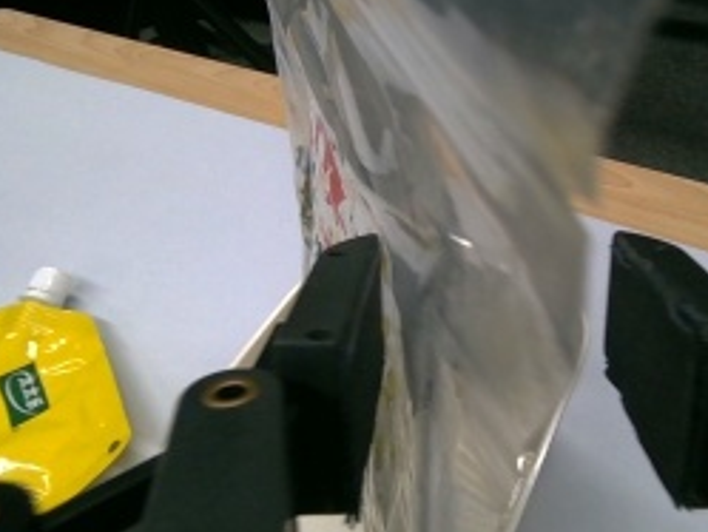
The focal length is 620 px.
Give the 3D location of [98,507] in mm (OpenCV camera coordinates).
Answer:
(-25, 24, 68)

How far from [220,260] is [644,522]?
277 mm

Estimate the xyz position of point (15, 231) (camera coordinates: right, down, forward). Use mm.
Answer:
(-223, -24, 448)

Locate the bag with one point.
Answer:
(439,254)

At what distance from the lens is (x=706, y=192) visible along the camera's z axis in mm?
385

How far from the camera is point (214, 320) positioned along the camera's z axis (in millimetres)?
372

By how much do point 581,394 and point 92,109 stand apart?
438 millimetres

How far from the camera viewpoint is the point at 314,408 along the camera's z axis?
0.242 feet

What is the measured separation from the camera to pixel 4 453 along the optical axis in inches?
12.89

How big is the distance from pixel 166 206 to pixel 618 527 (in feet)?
1.110

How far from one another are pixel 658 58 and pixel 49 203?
1.518 metres

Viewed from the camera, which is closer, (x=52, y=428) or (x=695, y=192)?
(x=52, y=428)

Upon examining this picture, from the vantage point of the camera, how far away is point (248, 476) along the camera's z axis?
0.057 meters

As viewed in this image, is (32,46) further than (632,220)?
Yes

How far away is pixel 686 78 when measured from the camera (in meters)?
1.428

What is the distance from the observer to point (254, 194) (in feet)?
1.421

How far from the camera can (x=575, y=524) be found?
26.6 centimetres

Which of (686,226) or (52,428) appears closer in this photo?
(52,428)
